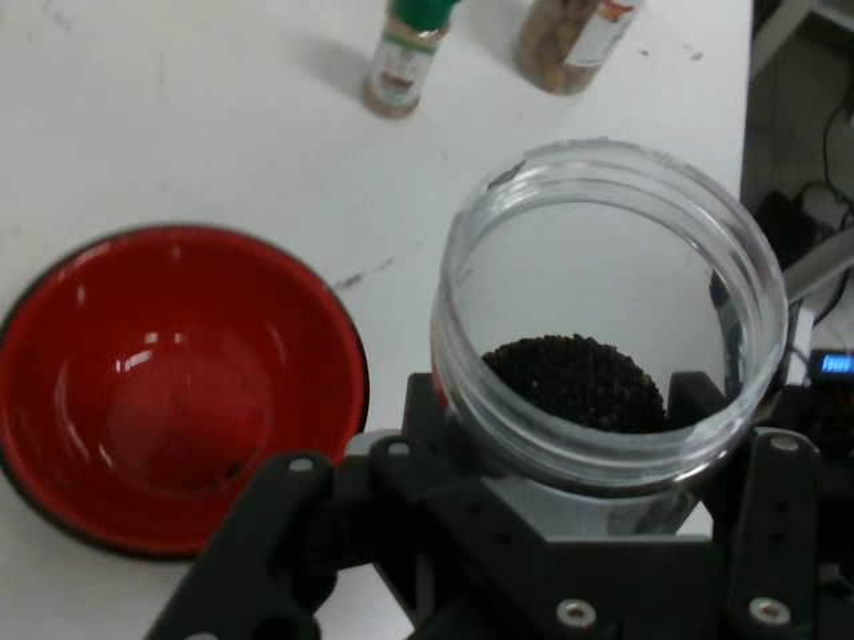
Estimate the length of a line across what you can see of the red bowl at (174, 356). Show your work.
Physical size ≈ 15.2 cm
Opposite edges: (14, 482), (320, 280)
Size in the image = √((320 − 14)² + (482 − 280)²) = 367 px
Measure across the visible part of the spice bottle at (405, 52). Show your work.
Physical size ≈ 3.2 cm
Opposite edges: (379, 44), (432, 61)
Size in the image = √((432 − 379)² + (61 − 44)²) = 56 px
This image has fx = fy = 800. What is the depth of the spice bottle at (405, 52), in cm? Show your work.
Distance from the camera = focal length × physical size / size in the image = 800 × 3.2 / 56 = 45.7 cm
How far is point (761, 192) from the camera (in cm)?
136.6
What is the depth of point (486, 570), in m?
0.103
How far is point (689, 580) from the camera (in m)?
0.108
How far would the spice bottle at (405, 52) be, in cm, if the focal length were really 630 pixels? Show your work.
Distance from the camera = focal length × physical size / size in the image = 630 × 3.2 / 56 = 36.0 cm
